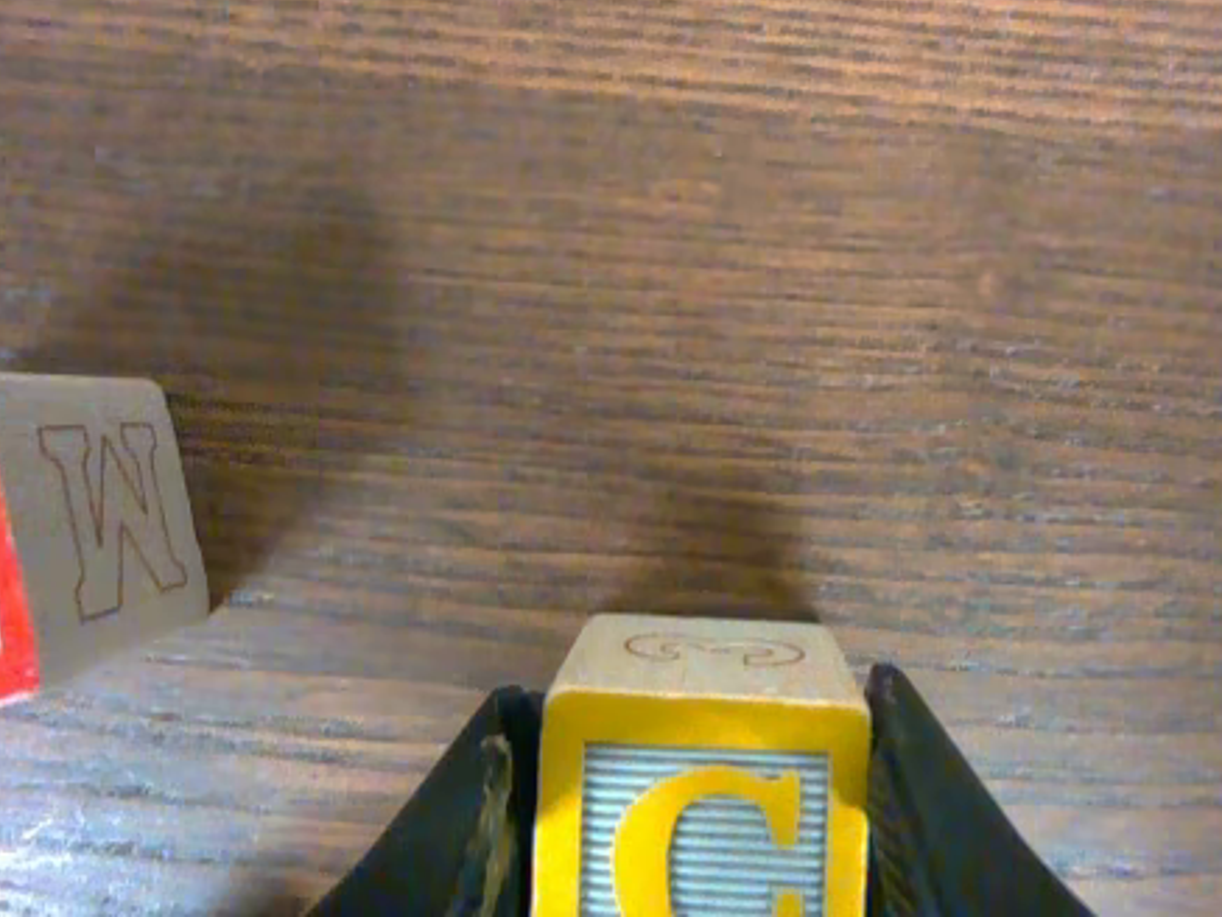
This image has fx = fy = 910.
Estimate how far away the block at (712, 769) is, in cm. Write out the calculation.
True size ≈ 2.9 cm
Endpoints: (540, 764), (864, 775)
Size in the image = √((864 - 540)² + (775 - 764)²) = 324 px
Depth = focal length × true size / size in the image = 910 × 2.9 / 324 = 8.1 cm
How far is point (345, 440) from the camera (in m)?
0.116
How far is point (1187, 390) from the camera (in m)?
0.114
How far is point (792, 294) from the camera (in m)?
0.115
